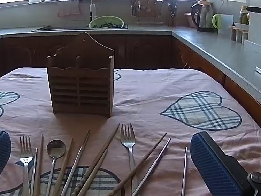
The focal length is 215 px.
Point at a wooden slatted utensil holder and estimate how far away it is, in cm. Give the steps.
Location: (82, 80)
Opposite edges: (78, 114), (81, 32)
Size in pixels = √((81 - 78)² + (114 - 32)²) = 82 px
Real size ≈ 18.4 cm
Depth = focal length · real size / size in pixels = 215 · 18.4 / 82 = 48.2 cm
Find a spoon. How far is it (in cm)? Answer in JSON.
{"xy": [54, 152], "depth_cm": 33.5}
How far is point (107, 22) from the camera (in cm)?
182.6
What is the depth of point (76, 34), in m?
1.55
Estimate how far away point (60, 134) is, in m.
0.40
